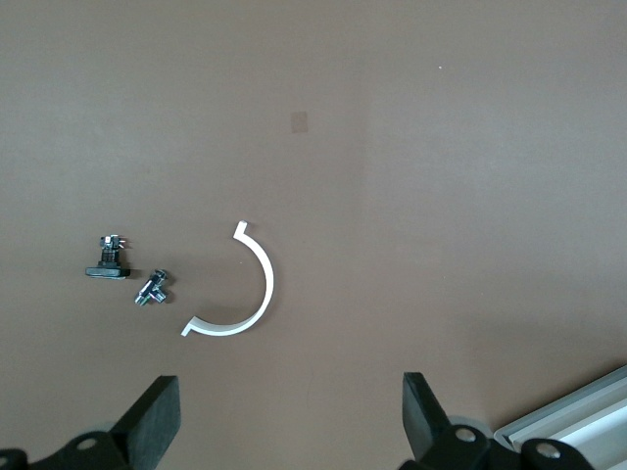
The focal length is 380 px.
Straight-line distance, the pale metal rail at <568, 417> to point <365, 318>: 32.6 cm.
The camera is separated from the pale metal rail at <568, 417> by 55.0 cm.
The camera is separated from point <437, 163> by 55.1 cm.
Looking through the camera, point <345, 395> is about 59.3 cm away.
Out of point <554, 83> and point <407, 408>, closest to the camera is point <407, 408>.
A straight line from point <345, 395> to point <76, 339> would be 42.8 cm long.
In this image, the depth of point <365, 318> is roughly 57.8 cm.
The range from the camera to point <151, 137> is 55.2 cm.
